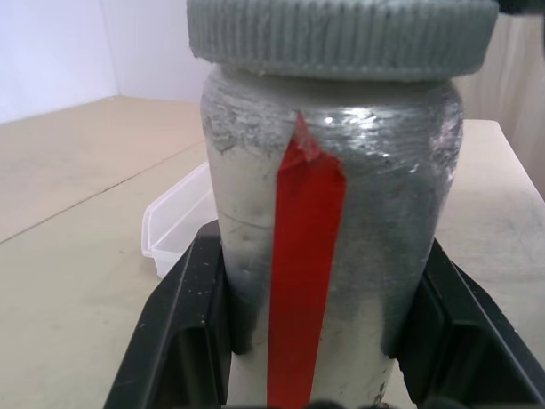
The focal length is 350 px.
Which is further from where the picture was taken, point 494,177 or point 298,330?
point 494,177

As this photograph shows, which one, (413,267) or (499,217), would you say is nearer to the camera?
(413,267)

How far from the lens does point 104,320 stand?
191 millimetres

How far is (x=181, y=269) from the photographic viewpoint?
6.9 cm

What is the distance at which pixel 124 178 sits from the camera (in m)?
0.376

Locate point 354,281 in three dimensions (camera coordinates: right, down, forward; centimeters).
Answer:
(1.4, 1.3, 5.8)

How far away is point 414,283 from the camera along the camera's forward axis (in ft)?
0.214

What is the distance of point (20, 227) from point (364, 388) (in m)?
0.313

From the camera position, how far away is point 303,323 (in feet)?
0.205

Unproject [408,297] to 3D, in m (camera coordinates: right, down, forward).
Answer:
(0.026, 0.018, 0.066)

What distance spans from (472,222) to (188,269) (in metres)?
0.277

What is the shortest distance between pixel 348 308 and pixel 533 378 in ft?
0.100

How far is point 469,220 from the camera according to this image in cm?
28.2

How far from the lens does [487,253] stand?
242mm

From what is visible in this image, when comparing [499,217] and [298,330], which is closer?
[298,330]

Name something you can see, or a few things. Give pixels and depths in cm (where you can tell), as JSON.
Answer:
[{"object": "grey ribbed lid", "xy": [342, 30]}, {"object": "jar", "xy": [329, 248], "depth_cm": 5.6}, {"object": "box", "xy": [175, 223]}]

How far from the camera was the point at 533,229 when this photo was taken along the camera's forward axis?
269 millimetres
